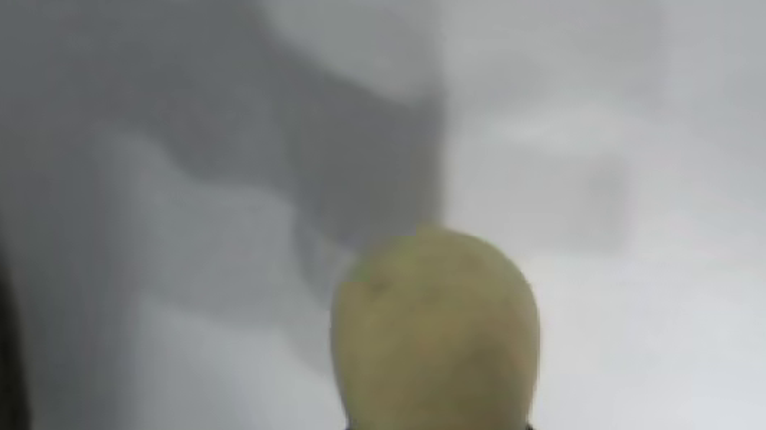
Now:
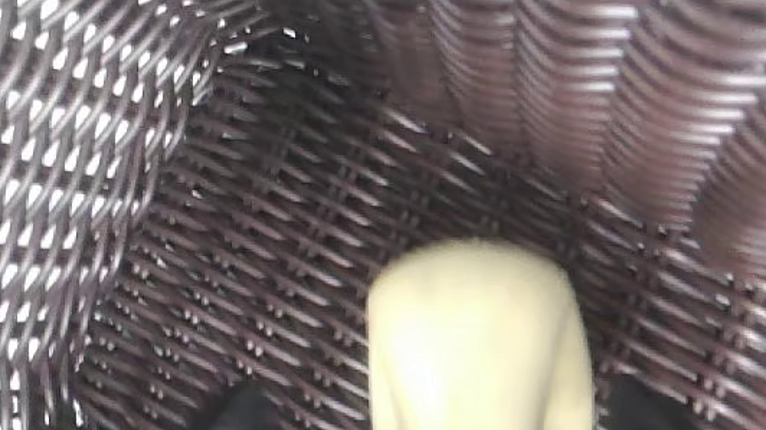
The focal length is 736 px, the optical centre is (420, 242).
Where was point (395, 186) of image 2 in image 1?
out of view
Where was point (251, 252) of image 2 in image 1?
out of view
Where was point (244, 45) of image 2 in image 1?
out of view
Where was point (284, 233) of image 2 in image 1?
out of view
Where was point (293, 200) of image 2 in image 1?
out of view
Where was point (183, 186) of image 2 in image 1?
out of view
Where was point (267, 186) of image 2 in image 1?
out of view
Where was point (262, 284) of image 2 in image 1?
out of view
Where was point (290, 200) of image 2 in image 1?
out of view
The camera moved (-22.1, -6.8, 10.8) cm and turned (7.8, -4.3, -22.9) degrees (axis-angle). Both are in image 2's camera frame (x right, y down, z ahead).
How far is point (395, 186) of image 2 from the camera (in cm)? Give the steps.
In image 1: out of view, so can't triangulate
Estimated depth ≈ 18.3 cm
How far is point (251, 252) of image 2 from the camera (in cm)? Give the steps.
In image 1: out of view, so can't triangulate
Estimated depth ≈ 18.8 cm
